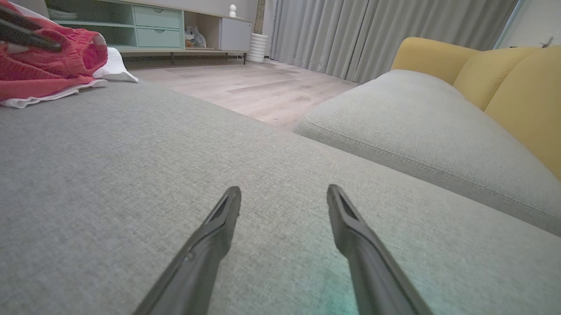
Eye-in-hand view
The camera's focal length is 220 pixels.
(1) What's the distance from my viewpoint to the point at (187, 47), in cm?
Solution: 212.0
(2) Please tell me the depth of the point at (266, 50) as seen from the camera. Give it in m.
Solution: 3.599
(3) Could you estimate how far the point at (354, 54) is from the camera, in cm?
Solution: 303.3
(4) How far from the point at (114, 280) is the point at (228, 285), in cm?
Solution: 4.6
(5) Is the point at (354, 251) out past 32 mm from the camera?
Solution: Yes.
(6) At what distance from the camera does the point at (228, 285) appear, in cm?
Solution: 9.2
